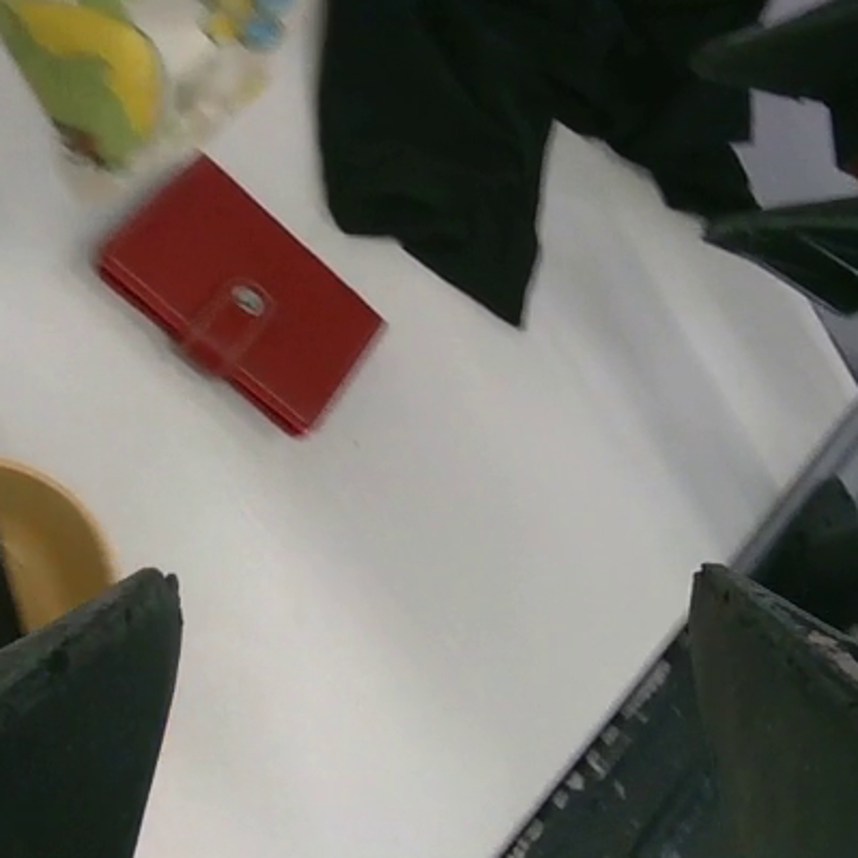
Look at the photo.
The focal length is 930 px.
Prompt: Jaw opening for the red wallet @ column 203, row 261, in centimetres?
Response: 10.0cm.

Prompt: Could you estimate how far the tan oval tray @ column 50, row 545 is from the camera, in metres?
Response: 0.286m.

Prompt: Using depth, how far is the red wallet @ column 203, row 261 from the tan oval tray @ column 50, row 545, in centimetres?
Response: 12.9cm.

